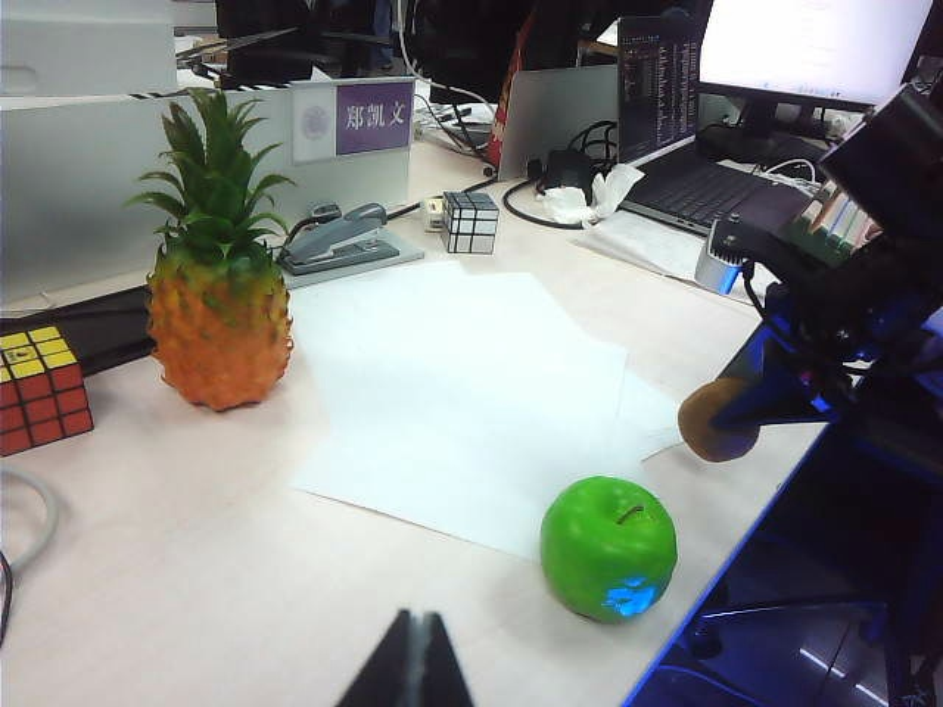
<question>sideways move needed to align with the green apple? Answer in a sentence.</question>
<answer>That's 7.5 cm right.</answer>
<question>my fingertips and the pineapple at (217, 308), less than 30 cm apart? Return a boolean.</question>
<answer>false</answer>
<question>distance camera the green apple
Answer in a sentence.</question>
<answer>Its depth is about 37.0 cm.</answer>
